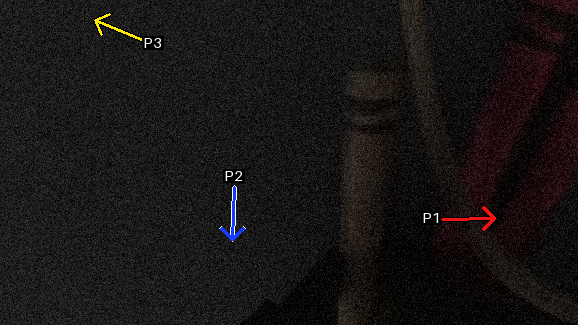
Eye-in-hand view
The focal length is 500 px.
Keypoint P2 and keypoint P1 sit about 5.4 cm from each other.
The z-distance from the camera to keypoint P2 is 10.9 cm.
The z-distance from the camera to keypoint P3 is 9.7 cm.
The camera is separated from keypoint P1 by 9.1 cm.
